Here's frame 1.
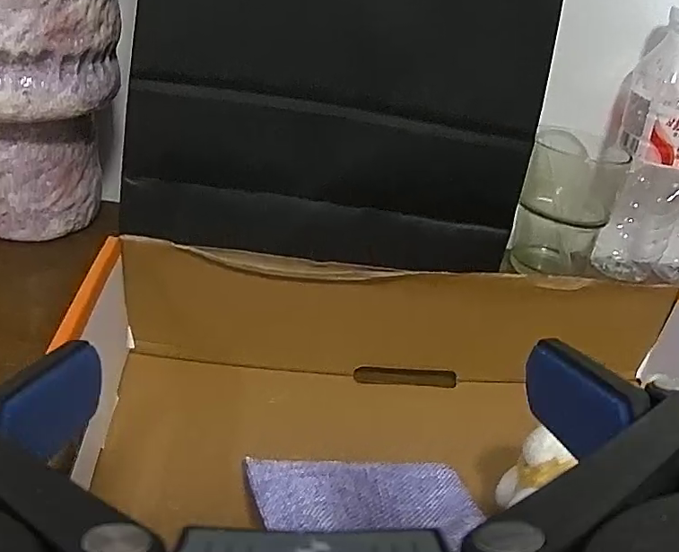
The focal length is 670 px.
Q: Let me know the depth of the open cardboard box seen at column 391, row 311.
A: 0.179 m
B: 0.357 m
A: B
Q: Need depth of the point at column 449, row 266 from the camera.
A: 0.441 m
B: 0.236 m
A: A
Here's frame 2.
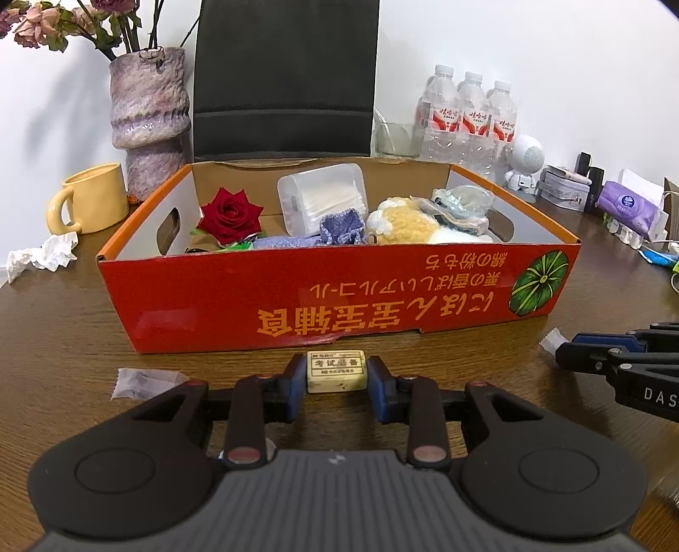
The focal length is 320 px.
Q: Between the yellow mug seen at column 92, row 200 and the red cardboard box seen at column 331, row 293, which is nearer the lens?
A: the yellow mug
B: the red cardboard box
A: B
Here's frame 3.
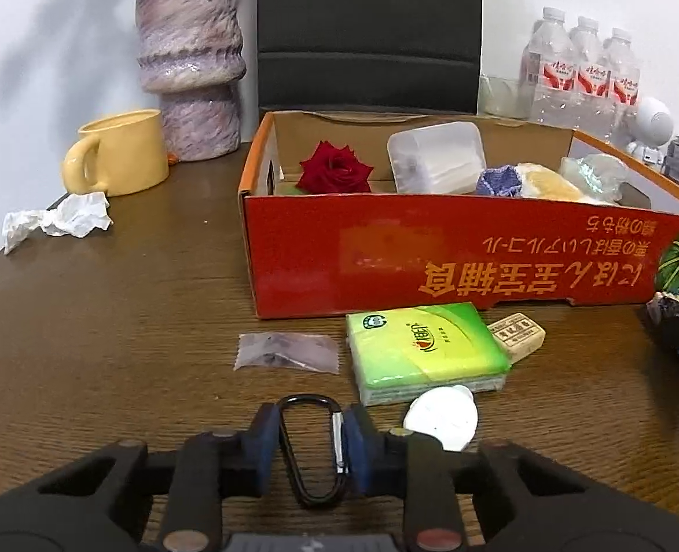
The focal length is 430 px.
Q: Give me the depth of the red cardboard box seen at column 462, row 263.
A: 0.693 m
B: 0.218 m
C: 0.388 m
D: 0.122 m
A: B
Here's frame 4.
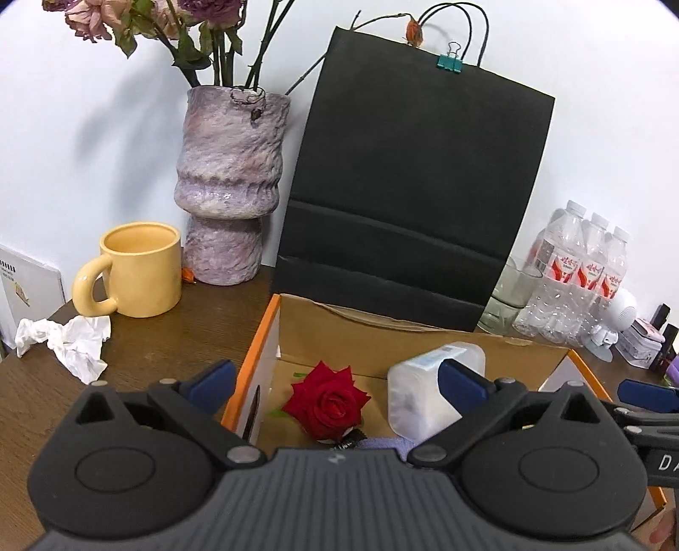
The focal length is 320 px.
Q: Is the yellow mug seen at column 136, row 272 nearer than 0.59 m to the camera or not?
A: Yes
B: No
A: A
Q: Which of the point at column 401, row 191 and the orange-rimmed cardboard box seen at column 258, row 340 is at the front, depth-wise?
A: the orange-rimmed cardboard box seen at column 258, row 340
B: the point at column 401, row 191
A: A
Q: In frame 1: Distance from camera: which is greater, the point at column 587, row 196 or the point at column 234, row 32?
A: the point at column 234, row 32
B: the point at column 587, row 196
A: B
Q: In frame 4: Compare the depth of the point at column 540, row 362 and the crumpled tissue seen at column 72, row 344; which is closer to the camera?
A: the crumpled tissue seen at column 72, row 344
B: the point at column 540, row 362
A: A
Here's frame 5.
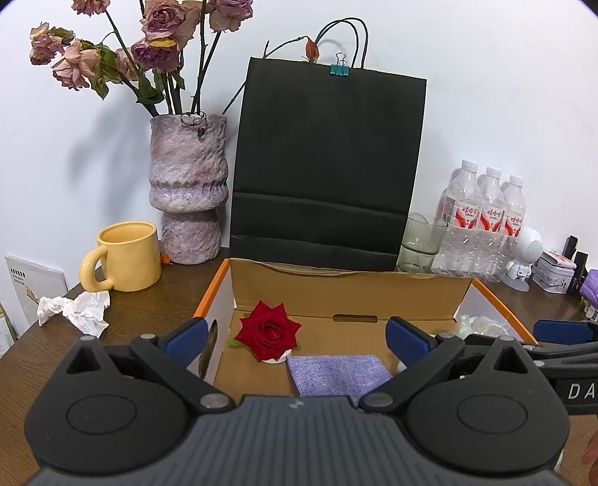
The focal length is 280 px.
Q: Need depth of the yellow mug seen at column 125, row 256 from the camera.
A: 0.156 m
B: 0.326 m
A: B
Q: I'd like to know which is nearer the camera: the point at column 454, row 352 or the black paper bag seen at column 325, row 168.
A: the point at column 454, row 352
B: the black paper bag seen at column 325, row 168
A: A
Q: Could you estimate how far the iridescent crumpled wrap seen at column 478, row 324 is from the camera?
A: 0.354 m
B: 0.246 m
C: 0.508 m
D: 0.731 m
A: B
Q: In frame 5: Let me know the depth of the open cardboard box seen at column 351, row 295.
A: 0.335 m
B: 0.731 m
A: A
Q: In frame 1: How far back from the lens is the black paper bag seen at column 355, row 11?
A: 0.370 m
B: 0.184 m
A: A
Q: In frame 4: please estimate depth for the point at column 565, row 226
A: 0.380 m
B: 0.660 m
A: A
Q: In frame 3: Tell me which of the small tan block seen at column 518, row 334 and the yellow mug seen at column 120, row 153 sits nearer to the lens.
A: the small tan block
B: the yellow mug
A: A
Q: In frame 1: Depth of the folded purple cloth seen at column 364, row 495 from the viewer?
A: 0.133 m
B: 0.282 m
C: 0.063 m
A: B
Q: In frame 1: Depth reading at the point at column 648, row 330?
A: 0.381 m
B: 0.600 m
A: A
